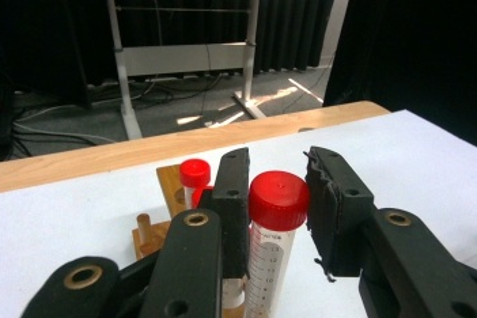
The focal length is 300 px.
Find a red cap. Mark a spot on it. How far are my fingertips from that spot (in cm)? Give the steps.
Where the fingertips would meet: at (276, 182), depth ≈ 11.4 cm
Red cap: at (277, 189), depth ≈ 9.1 cm
Ahead = object depth - fingertip depth = 9.1 - 11.4 = -2.3 cm
Right of the fingertips ≈ -0.2 cm
Down from the fingertips ≈ 0.1 cm
Total distance = √(ahead² + right² + down²) = √((-2.3)² + (-0.2)² + 0.1²) = 2.3 cm
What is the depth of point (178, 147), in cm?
47.9
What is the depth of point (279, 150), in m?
0.466
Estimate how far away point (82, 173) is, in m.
0.406
